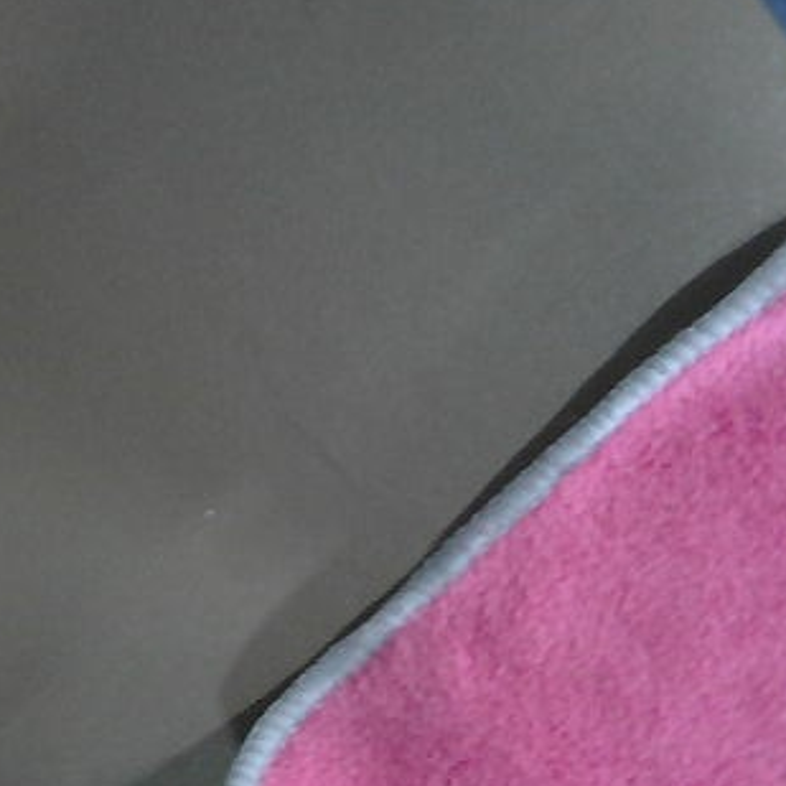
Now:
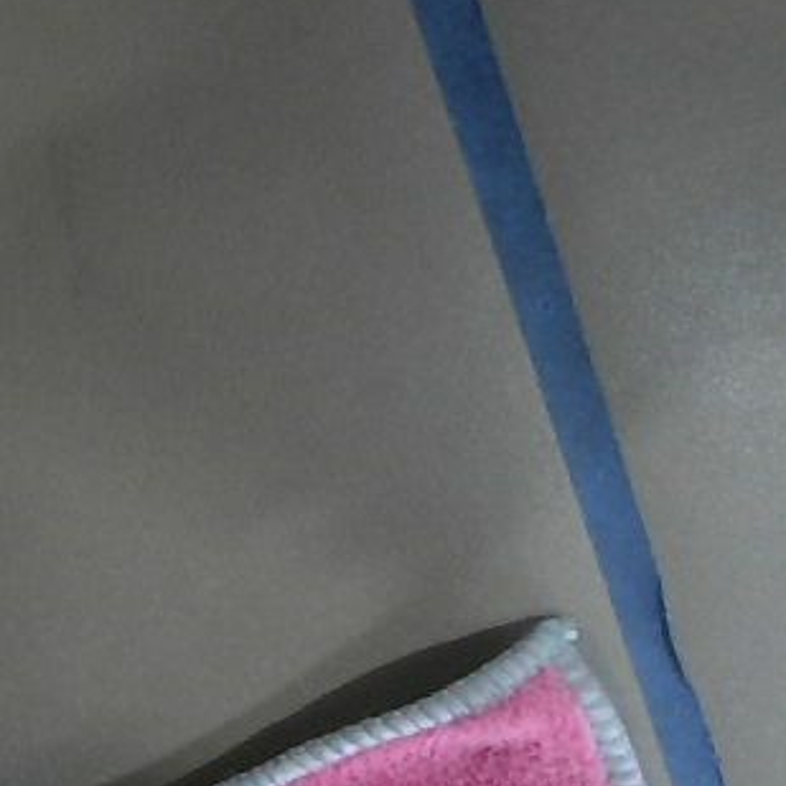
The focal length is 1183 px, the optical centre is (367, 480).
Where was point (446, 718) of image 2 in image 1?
[756, 307]
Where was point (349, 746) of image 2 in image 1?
[673, 364]
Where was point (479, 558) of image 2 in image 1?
[738, 158]
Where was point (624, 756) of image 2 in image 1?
out of view
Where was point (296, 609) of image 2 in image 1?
[581, 253]
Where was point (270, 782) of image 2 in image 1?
[609, 421]
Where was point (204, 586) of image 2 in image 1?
[492, 252]
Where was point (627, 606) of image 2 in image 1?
out of view
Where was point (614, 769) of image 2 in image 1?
out of view
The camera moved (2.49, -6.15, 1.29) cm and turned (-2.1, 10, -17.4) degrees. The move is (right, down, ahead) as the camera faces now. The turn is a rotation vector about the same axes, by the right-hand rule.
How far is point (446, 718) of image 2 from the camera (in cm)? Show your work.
Match in image 1: (756, 307)
Lens distortion: small
Without the rotation = (756, 307) rotated by (2.1, -10, 17.4) degrees = (580, 361)
Shift in y = 361 − 718 = -357 px
Pixels from centre = 361 − 480 = -119 px
Depth = (focal length × move down − pixels from centre × move ahead) / shift = (1183 × (-6.15) − (-119) × 1.29) / (-357) = (-7275.45 − (-153.51)) / (-357) = -7121.94 / (-357) = 19.9 cm
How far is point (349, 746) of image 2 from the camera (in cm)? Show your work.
Match in image 1: (673, 364)
Lens distortion: small
Without the rotation = (673, 364) rotated by (2.1, -10, 17.4) degrees = (490, 389)
Shift in y = 389 − 746 = -357 px
Pixels from centre = 389 − 480 = -91 px
Depth = (focal length × move down − pixels from centre × move ahead) / shift = (1183 × (-6.15) − (-91) × 1.29) / (-357) = (-7275.45 − (-117.39)) / (-357) = -7158.06 / (-357) = 20.1 cm
